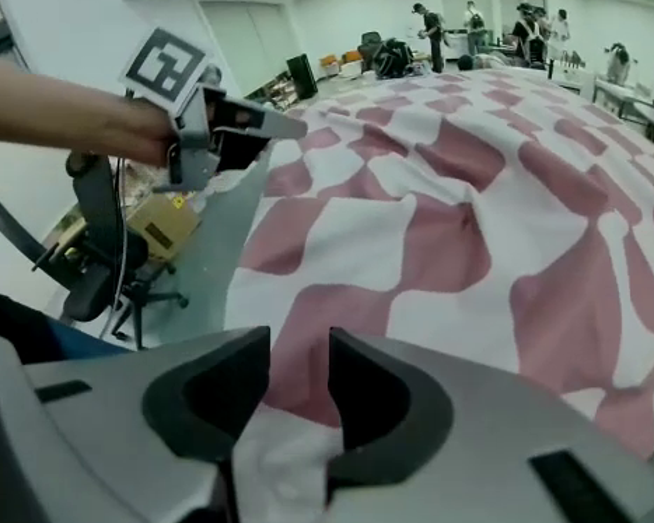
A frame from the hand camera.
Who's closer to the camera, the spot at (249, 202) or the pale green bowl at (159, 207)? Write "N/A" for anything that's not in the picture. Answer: N/A
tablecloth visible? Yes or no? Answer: Yes.
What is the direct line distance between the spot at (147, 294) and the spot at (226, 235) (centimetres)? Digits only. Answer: 67
